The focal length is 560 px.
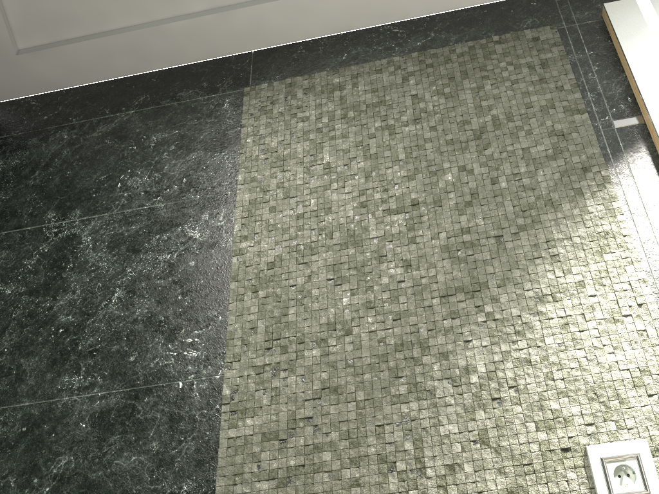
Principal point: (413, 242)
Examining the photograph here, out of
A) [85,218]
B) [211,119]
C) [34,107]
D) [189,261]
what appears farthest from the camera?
[34,107]

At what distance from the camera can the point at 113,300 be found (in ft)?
5.08

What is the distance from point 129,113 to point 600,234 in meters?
1.59

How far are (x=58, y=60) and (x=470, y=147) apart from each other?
1472 millimetres

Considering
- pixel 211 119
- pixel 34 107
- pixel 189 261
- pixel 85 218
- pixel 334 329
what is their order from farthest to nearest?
pixel 34 107 → pixel 211 119 → pixel 85 218 → pixel 189 261 → pixel 334 329

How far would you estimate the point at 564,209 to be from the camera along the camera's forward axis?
4.77 ft

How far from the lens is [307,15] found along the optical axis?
1.88 metres

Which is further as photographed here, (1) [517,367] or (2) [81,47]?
(2) [81,47]

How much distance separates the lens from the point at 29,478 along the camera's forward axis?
4.37 ft

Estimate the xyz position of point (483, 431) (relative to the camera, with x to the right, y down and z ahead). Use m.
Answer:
(0.15, 0.41, 1.21)

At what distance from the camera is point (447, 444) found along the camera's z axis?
121 centimetres

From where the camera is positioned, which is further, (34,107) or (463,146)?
(34,107)

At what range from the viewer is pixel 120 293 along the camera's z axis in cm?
155

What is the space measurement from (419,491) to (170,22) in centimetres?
164

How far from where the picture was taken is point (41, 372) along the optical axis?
4.83 ft

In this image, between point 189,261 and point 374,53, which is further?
point 374,53

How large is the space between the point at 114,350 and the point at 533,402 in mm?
1073

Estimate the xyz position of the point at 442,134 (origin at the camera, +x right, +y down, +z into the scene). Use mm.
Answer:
(84, -316, 1645)

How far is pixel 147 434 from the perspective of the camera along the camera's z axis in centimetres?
134

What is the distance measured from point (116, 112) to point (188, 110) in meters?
0.28

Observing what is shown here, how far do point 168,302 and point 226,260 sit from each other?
19 centimetres

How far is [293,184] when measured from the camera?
5.39 ft

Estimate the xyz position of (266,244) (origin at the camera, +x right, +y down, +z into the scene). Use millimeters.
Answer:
(-409, 4, 1555)
